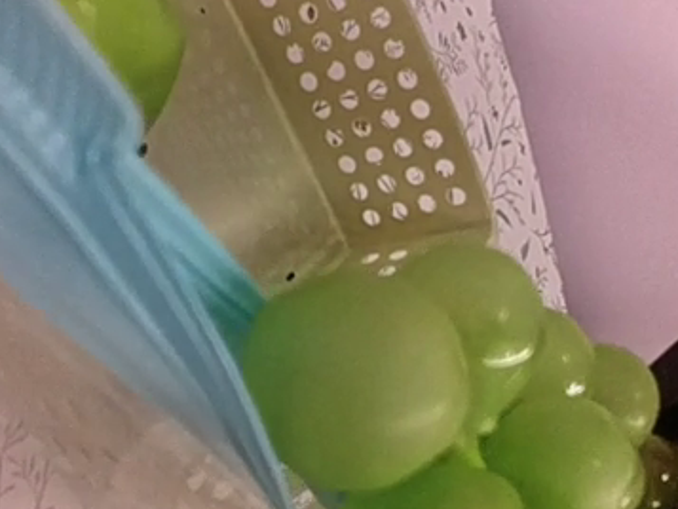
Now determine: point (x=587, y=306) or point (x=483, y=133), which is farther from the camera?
point (x=587, y=306)
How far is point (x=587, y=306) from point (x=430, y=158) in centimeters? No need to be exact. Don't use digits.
forty-eight centimetres
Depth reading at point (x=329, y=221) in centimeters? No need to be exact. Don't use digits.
thirty-three centimetres
